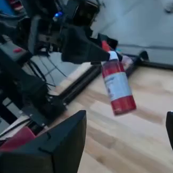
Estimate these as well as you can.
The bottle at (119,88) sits 151 mm from the gripper's fingertips.
